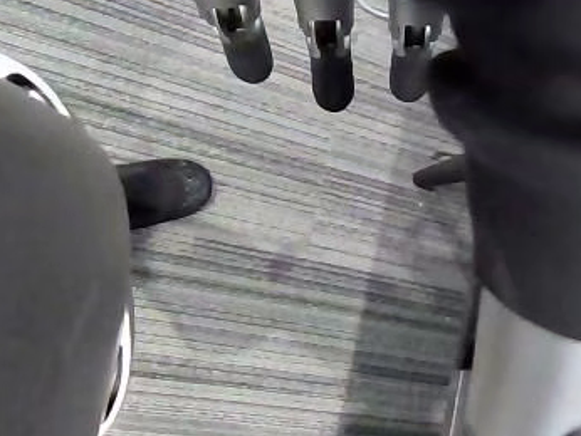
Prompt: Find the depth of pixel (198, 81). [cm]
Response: roughly 59.7 centimeters

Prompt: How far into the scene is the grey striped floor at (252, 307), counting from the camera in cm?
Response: roughly 61.9 centimeters

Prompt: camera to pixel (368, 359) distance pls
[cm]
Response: roughly 64.9 centimeters

